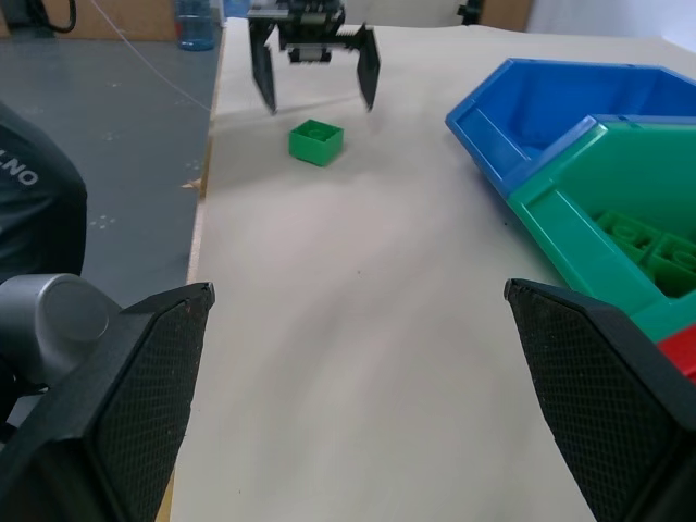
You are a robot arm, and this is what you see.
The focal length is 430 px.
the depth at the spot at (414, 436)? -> Approximately 180 millimetres
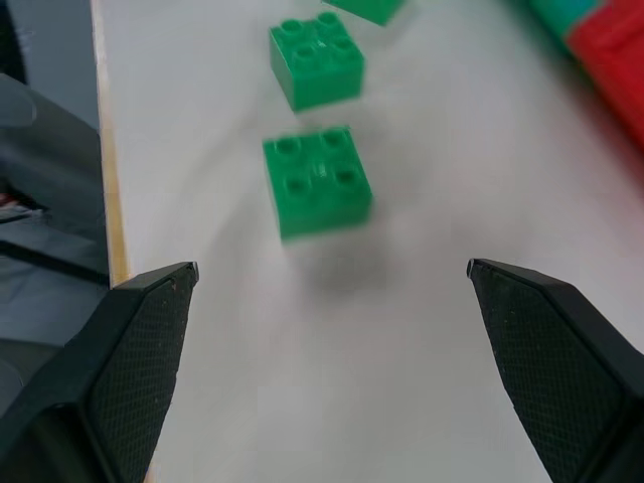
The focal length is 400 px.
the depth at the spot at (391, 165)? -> Approximately 166 millimetres
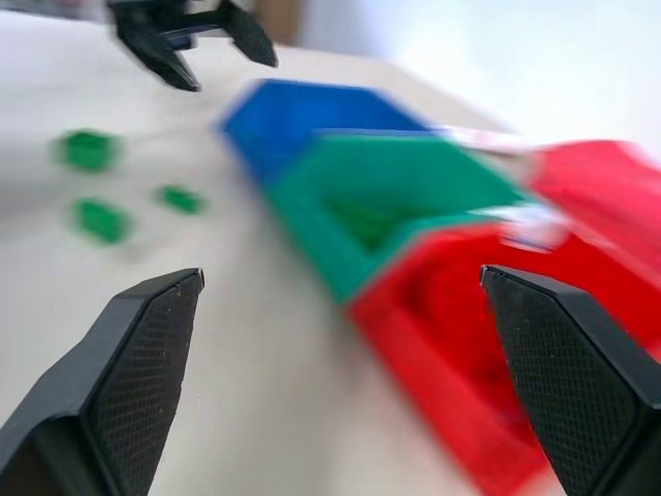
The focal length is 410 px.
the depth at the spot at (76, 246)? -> Approximately 272 millimetres
